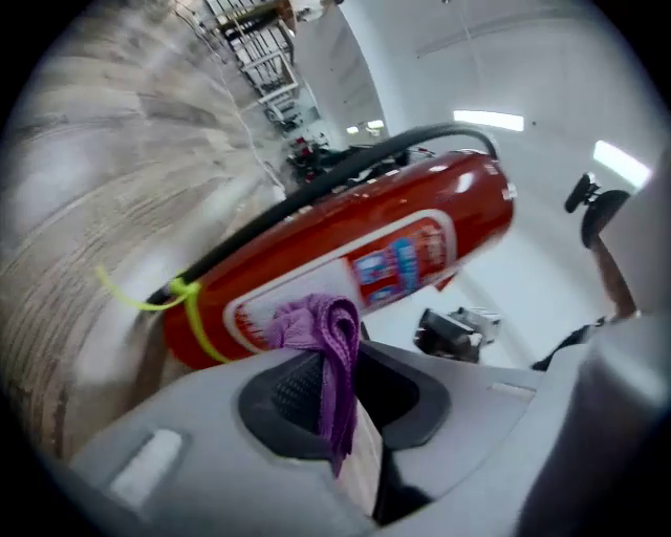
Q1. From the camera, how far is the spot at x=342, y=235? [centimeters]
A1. 10.4 cm

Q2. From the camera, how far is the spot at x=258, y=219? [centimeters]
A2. 10.2 cm

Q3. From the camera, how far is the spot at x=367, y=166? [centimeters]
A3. 10.3 cm

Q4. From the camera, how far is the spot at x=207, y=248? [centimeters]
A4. 24.1 cm

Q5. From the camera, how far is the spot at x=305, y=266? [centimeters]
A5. 10.6 cm

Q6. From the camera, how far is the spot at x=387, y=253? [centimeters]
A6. 10.5 cm

